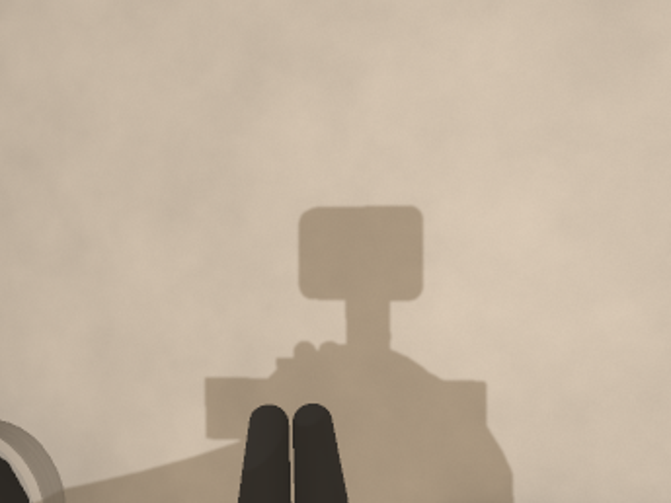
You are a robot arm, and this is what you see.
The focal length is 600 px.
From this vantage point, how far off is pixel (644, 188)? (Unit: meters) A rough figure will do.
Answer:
about 0.25 m
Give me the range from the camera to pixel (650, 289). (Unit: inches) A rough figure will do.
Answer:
about 10 in
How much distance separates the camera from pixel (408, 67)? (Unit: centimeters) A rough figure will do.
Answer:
about 27 cm
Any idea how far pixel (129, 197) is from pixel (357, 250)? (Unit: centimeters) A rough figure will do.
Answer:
about 12 cm
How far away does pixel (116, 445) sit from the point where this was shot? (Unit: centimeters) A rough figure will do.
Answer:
about 30 cm
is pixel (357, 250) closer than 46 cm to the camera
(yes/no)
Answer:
yes
